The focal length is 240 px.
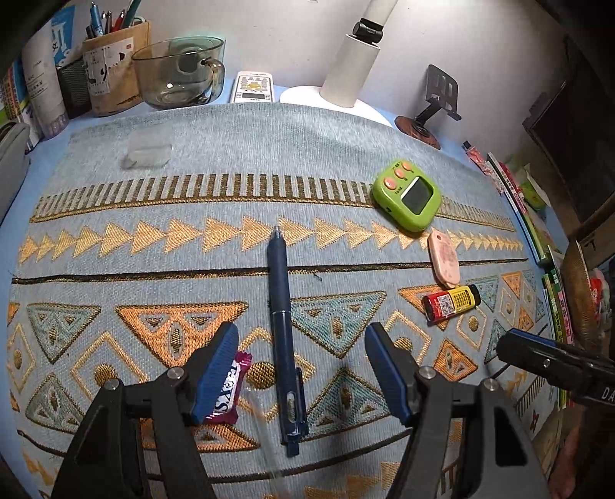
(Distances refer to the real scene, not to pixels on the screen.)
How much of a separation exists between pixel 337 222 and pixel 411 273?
0.075 m

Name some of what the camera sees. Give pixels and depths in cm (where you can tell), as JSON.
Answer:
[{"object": "purple candy wrapper", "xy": [227, 391]}, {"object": "gold basket", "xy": [577, 291]}, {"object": "phone stand", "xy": [434, 103], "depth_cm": 24.7}, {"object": "glass mug", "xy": [178, 71]}, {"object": "pen holder", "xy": [115, 73]}, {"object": "dark blue pen", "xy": [282, 338], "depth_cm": 12.7}]

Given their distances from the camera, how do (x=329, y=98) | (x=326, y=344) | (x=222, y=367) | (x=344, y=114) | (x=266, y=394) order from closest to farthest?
(x=222, y=367)
(x=266, y=394)
(x=326, y=344)
(x=344, y=114)
(x=329, y=98)

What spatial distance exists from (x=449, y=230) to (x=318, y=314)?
0.613ft

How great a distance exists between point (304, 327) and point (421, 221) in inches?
5.43

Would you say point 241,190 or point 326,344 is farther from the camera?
point 241,190

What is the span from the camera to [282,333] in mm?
127

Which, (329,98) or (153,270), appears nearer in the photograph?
(153,270)

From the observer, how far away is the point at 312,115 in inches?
8.43

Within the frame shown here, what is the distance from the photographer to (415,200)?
0.634 ft

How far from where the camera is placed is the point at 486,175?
36.5 centimetres

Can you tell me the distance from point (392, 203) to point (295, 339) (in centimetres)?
13.8

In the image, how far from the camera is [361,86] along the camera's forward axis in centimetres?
23.3

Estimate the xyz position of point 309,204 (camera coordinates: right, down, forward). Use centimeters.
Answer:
(0.7, -4.7, 18.3)

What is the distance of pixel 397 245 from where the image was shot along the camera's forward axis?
0.190 meters

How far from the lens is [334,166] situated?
0.686 ft

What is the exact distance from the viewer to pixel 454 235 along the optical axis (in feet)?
0.735

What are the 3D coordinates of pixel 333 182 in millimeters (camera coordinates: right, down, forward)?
(28, -73, 201)
